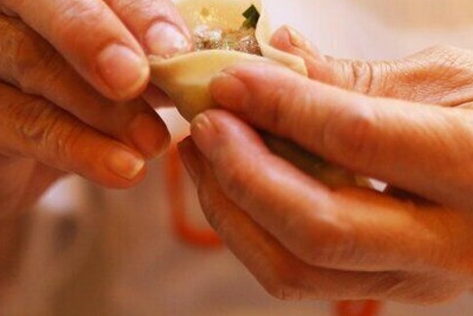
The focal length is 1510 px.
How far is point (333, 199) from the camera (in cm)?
35.9
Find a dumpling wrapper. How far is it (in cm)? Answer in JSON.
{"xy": [212, 62], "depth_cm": 39.4}
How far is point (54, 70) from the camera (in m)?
0.41
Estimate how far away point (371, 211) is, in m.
0.36
